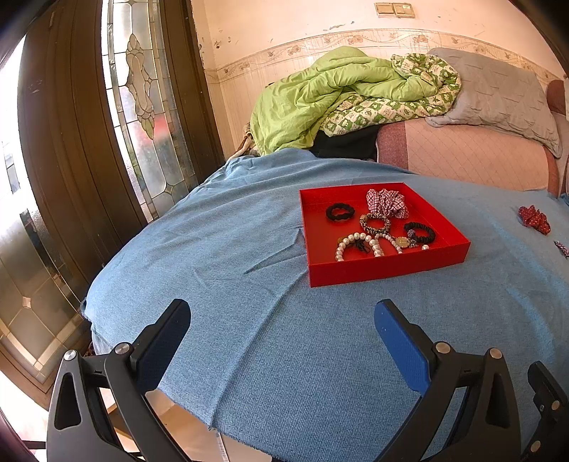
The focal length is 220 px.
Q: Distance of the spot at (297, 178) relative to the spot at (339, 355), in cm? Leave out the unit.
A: 48.3
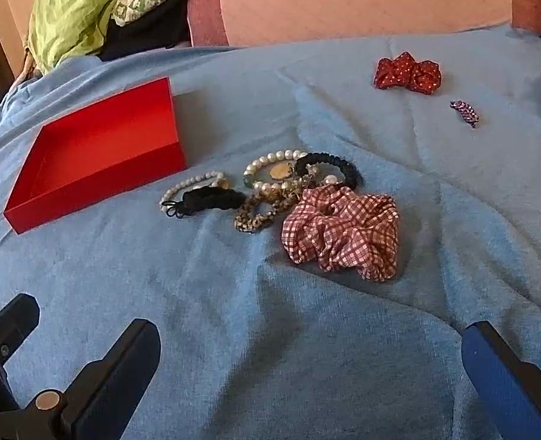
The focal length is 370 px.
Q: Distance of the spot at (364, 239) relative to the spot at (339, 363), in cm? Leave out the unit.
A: 8.0
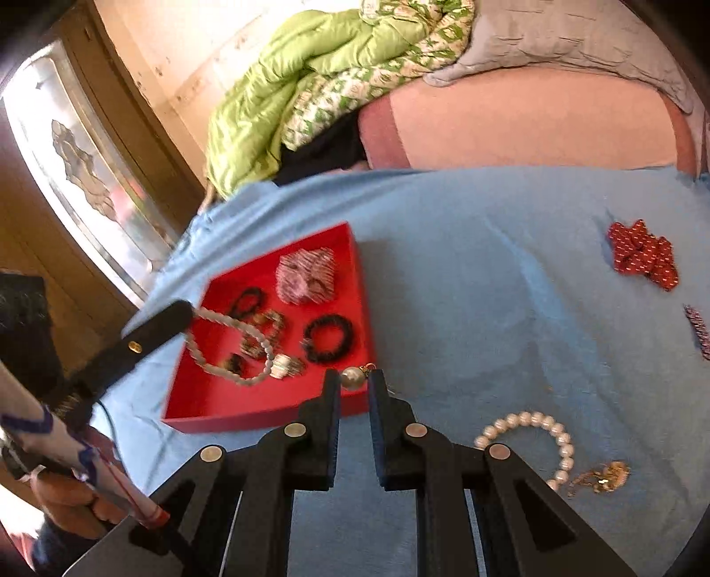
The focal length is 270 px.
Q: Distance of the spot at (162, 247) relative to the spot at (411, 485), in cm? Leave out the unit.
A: 119.4
